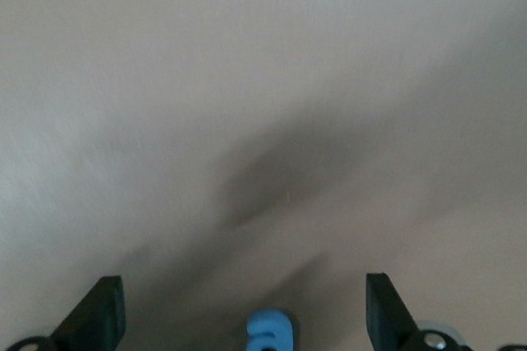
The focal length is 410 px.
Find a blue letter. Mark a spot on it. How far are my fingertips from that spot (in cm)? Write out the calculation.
Where the fingertips would meet: pixel (245, 280), depth: about 16.4 cm
Blue letter: pixel (268, 326), depth: about 20.1 cm
Forward = object depth - fingertip depth = 20.1 - 16.4 = 3.7 cm
Right of the fingertips: about 0.9 cm
Down from the fingertips: about 3.6 cm
Distance = sqrt(forward^2 + right^2 + down^2) = sqrt(3.7^2 + 0.9^2 + 3.6^2) = 5.2 cm
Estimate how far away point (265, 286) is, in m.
0.21
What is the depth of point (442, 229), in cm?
19.9
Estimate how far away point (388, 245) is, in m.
0.20
